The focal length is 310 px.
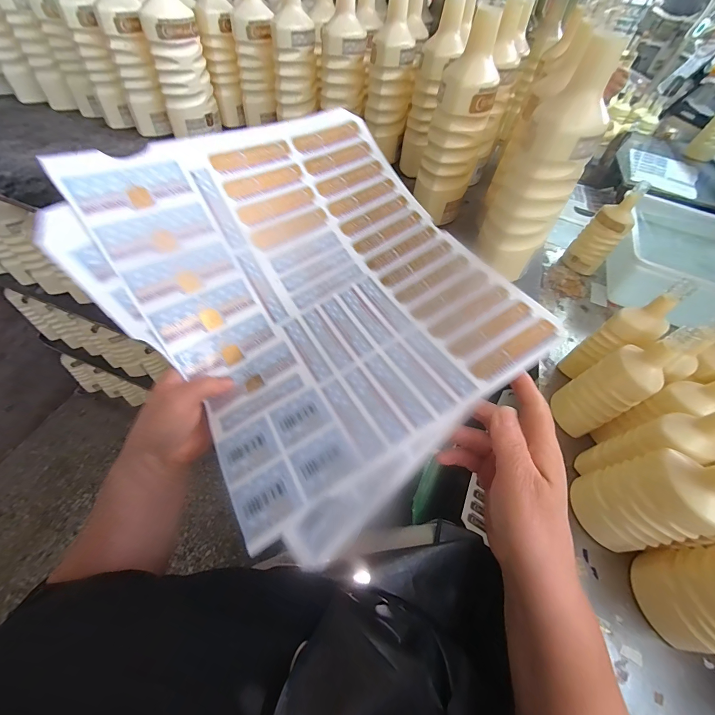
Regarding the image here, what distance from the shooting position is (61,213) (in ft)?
0.864

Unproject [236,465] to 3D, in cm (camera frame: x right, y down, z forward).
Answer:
(-10.3, 9.2, 26.3)

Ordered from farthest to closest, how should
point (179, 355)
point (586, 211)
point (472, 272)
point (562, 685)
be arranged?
point (586, 211) > point (472, 272) > point (179, 355) > point (562, 685)

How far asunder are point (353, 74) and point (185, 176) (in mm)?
419

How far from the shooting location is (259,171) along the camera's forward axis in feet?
1.156

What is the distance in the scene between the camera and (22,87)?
2.099 feet

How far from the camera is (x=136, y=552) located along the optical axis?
30.8cm

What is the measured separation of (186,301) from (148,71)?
520 mm

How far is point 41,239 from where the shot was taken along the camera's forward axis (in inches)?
10.14

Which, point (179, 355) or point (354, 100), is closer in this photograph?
point (179, 355)

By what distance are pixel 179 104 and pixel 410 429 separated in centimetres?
70.4

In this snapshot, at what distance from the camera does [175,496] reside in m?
0.313

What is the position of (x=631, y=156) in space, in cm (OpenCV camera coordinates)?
(118.2, -86.9, 133.0)

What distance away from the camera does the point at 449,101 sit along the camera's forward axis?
1.207 feet

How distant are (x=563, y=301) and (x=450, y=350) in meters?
0.777

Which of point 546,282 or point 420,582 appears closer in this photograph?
point 420,582

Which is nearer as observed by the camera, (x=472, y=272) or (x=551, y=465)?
(x=551, y=465)

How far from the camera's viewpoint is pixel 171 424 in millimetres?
277

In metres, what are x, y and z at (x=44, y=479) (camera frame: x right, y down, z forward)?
(-1.037, 0.405, 1.020)

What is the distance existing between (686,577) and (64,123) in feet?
4.001

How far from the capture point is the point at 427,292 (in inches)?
13.26

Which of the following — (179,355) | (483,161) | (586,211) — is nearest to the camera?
(179,355)

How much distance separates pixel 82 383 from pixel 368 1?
131.4 cm
